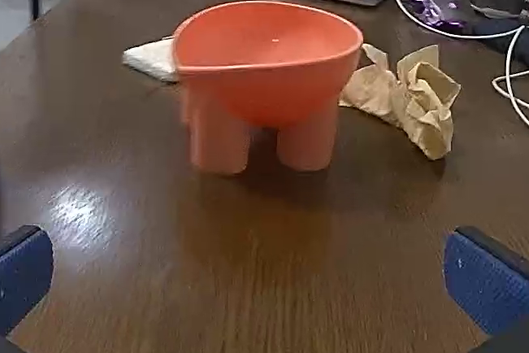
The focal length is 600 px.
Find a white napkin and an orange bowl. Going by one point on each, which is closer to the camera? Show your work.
White napkin: pixel (151, 58), depth ~ 58.4 cm
Orange bowl: pixel (264, 77), depth ~ 37.2 cm
Depths: 37.2 < 58.4
Answer: orange bowl
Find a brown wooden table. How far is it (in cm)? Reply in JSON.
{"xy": [235, 277], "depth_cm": 31.3}
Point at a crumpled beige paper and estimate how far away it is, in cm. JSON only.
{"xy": [408, 94], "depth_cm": 48.1}
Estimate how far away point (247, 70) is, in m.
0.370
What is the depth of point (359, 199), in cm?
39.5
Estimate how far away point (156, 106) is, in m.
0.508
